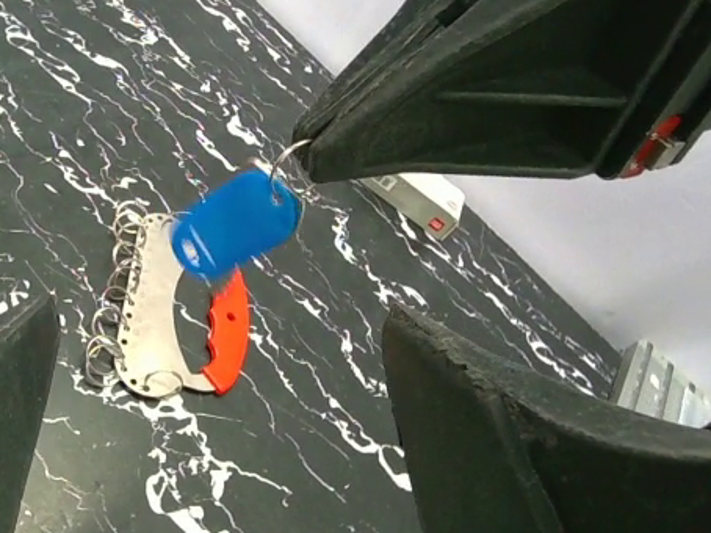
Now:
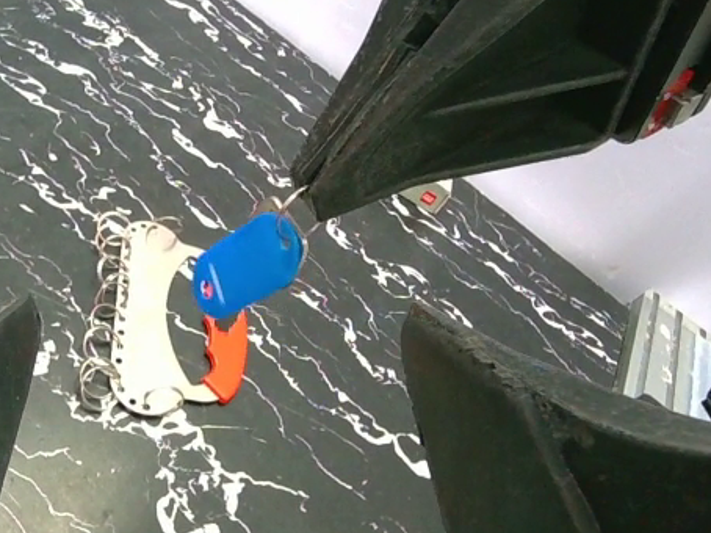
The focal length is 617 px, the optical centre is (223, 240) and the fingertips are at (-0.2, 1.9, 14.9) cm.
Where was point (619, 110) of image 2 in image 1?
[609, 141]
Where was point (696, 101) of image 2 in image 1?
[678, 147]
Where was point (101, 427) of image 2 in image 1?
[101, 402]
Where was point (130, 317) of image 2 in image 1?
[139, 302]
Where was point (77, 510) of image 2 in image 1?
[71, 476]
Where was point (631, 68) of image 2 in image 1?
[631, 96]
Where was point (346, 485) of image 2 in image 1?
[329, 486]
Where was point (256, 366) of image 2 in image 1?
[253, 363]
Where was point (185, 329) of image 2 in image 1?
[190, 320]
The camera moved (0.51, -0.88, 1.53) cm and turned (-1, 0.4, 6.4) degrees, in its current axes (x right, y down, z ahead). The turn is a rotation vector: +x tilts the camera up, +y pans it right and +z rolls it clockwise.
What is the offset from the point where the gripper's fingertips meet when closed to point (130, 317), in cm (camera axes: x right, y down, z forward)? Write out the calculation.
Match in image 1: (139, 302)
Lens distortion: small
With the camera's turn undone = (139, 302) rotated by (1, -0.4, -6.4) degrees = (142, 300)
Parallax in y = 300 - 317 = -17 px
Pixels from centre = 300 - 240 = 60 px
Depth = (focal length · move down - pixels from centre · move ahead) / parallax = (617 · (-0.88) - 60 · 1.53) / (-17) = (-542.96 - 91.8) / (-17) = -634.76 / (-17) = 37.3 cm
Right of the camera = (x - centre x) · depth / focal length = (130 - 223) · 37.3 / 617 = -5.6 cm
Down from the camera = (y - centre y) · depth / focal length = (317 - 240) · 37.3 / 617 = 4.7 cm
From the fingertips = (right, down, depth) - fingertips = (-5.6, 4.7, 37.3) - (-0.2, 1.9, 14.9) = (-5.4, 2.8, 22.4) cm
Would closing now pinch that exact spot? no
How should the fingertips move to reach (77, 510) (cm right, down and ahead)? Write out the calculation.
Match in image 1: (71, 476)
Lens distortion: small
With the camera's turn undone = (71, 476) rotated by (1, -0.4, -6.4) degrees = (94, 480)
Parallax in y = 480 - 510 = -30 px
Pixels from centre = 480 - 240 = 240 px
Depth = (focal length · move down - pixels from centre · move ahead) / parallax = (617 · (-0.88) - 240 · 1.53) / (-30) = (-542.96 - 367.2) / (-30) = -910.16 / (-30) = 30.3 cm
Right of the camera = (x - centre x) · depth / focal length = (77 - 223) · 30.3 / 617 = -7.2 cm
Down from the camera = (y - centre y) · depth / focal length = (510 - 240) · 30.3 / 617 = 13.3 cm
From the fingertips = (right, down, depth) - fingertips = (-7.2, 13.3, 30.3) - (-0.2, 1.9, 14.9) = (-7.0, 11.4, 15.4) cm
Would closing now pinch that exact spot? no
